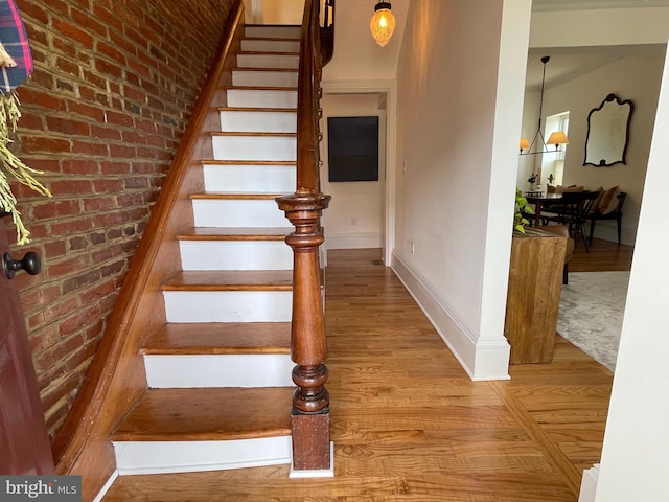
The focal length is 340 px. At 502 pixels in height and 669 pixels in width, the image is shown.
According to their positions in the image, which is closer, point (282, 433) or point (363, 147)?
point (282, 433)

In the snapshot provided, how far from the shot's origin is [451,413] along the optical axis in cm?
160

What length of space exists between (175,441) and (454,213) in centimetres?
189

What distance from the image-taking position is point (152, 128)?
1.69 m

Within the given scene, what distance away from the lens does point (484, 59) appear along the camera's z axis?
172cm

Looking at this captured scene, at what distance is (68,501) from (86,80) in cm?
133

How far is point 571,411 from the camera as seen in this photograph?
63.4 inches

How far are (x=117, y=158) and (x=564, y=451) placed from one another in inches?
85.1

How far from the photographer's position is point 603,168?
553cm

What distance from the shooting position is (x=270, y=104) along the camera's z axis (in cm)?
268

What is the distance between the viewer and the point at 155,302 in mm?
1563

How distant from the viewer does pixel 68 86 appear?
3.70 feet

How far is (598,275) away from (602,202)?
7.45ft

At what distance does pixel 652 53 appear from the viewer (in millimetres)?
4516

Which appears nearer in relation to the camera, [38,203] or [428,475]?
[38,203]

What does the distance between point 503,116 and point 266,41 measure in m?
2.52

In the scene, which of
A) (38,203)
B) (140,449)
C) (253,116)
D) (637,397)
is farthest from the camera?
(253,116)

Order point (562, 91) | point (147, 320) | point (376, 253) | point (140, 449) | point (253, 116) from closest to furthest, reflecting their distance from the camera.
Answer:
point (140, 449)
point (147, 320)
point (253, 116)
point (376, 253)
point (562, 91)

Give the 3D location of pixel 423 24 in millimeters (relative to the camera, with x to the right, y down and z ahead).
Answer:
(725, -1835, 2775)

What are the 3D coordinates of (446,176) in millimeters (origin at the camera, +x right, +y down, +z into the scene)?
(764, -508, 2326)

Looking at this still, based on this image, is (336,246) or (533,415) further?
(336,246)

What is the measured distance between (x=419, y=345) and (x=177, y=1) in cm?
255

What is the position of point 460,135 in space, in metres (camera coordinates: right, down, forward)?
(0.76, -0.70, 2.07)
